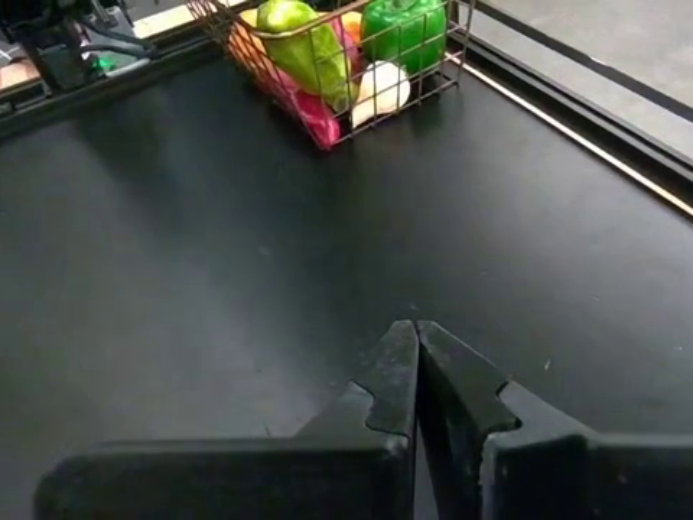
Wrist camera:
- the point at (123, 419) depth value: 29.6 centimeters
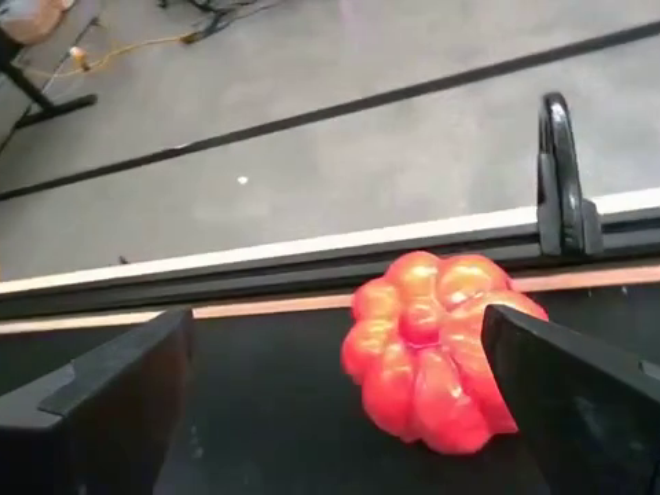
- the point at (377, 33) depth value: 200.7 centimeters
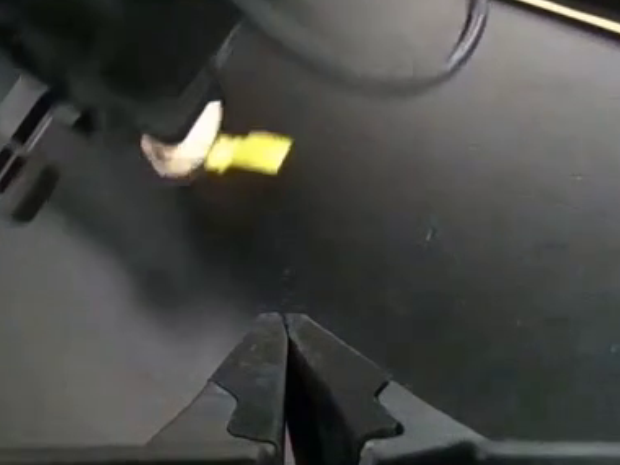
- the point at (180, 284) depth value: 30.5 centimeters
